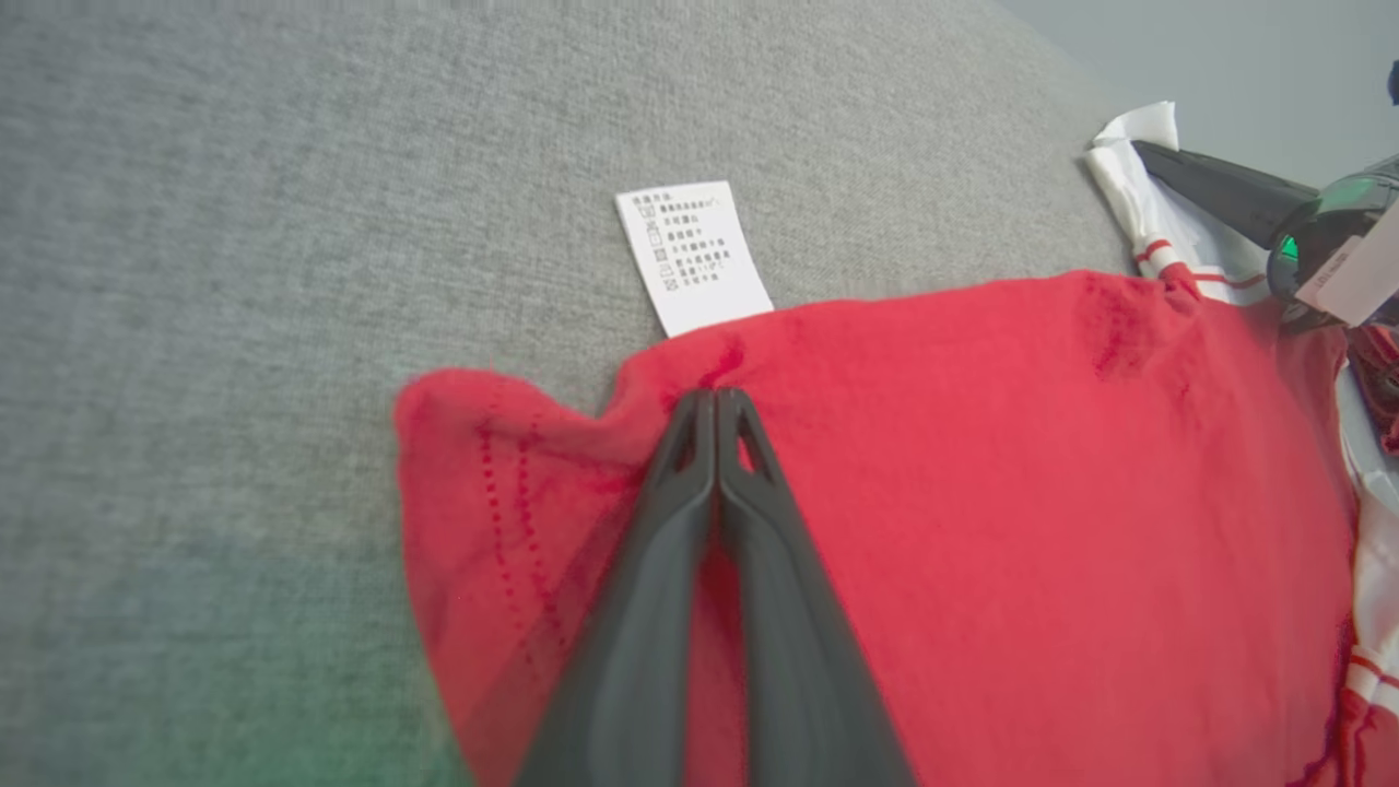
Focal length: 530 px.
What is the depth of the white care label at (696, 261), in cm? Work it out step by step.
Physical size: about 3.2 cm
Edges: (669, 187), (718, 322)
Apparent size = sqrt((718 - 669)^2 + (322 - 187)^2) = 144 px
Depth = focal length * physical size / apparent size = 530 * 3.2 / 144 = 11.8 cm
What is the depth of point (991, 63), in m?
0.211
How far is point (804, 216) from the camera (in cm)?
13.1
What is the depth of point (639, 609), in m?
0.062
